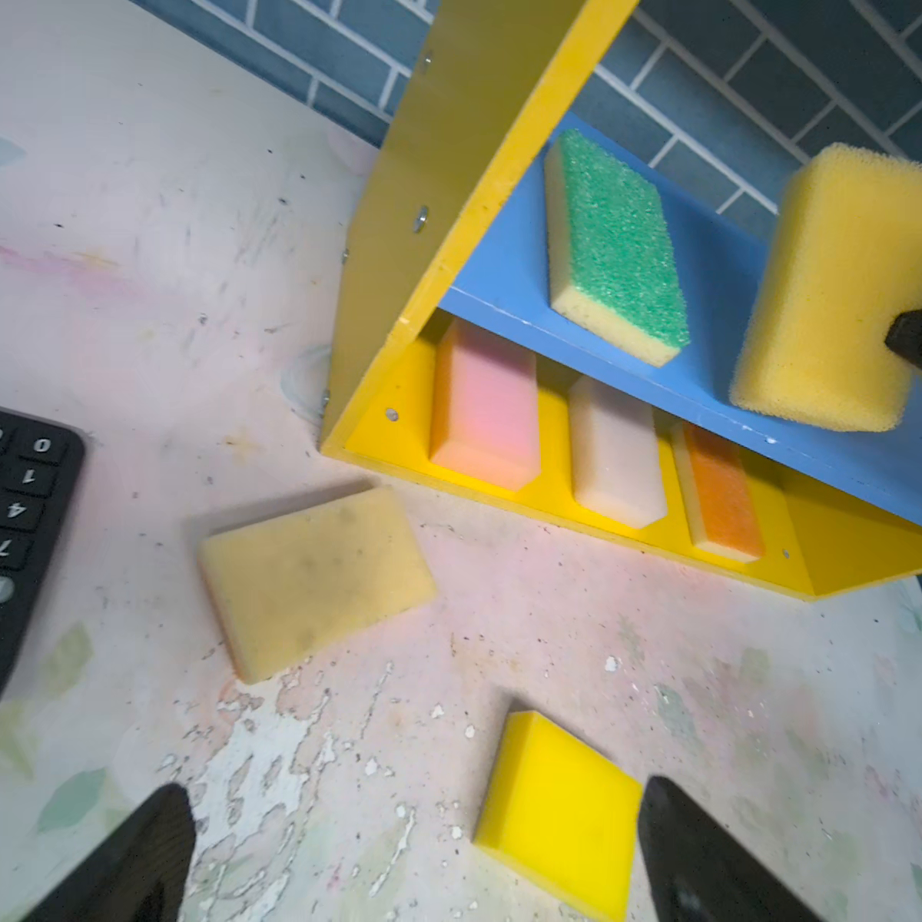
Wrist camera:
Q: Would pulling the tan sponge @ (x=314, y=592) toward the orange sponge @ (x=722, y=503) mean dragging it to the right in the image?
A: yes
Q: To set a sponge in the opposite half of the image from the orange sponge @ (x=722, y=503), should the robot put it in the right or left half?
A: left
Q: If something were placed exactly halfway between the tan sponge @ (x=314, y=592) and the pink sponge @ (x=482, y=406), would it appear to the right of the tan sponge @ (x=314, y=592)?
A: yes
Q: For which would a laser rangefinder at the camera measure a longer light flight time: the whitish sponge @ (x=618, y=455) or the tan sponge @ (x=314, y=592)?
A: the whitish sponge
